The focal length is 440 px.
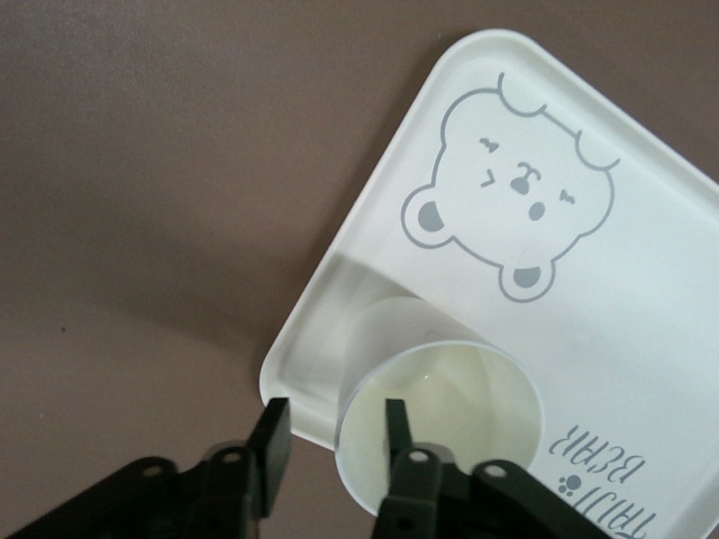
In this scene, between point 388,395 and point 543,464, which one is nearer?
point 388,395

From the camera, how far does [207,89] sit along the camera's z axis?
194 mm

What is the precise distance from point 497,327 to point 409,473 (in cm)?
13.9

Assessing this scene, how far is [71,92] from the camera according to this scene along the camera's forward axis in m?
0.19

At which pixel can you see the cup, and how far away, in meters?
[438,392], 0.228 meters

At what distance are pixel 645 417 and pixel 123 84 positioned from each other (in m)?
0.33

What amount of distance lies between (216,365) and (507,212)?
0.17 m

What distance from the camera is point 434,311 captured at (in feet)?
0.67

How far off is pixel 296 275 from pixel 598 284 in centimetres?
16.3

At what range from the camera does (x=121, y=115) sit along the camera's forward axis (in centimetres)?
19.3

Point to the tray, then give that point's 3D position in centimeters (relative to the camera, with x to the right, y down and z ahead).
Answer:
[629,293], at (14.8, 1.1, 24.0)

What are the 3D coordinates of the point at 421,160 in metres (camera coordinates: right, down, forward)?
(0.028, -0.055, 0.209)

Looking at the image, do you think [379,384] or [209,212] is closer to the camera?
[209,212]

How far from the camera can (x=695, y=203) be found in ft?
0.76

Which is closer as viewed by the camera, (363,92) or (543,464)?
(363,92)

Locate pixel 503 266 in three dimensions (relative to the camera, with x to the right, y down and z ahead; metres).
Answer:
(0.074, -0.004, 0.228)

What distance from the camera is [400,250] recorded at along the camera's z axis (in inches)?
8.62

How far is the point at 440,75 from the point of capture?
0.649 feet

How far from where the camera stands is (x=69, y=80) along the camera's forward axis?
7.36 inches
